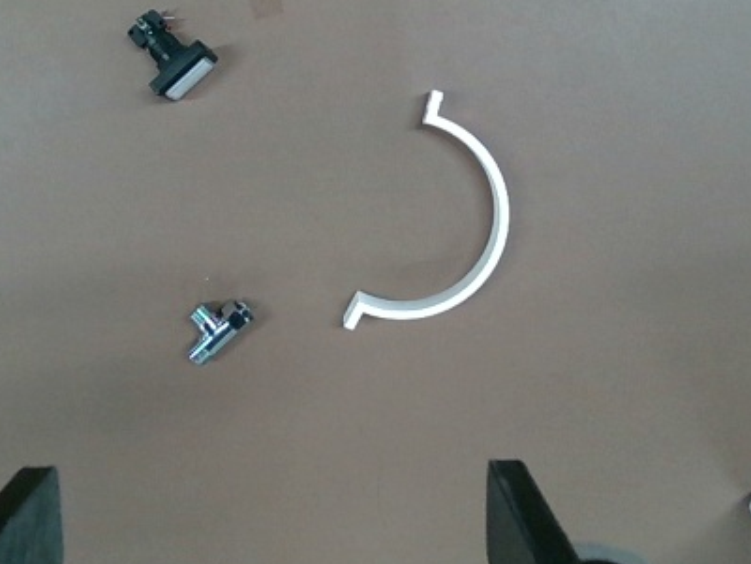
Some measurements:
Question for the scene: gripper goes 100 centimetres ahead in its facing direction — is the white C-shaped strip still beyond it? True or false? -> false
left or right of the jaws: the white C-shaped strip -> Right!
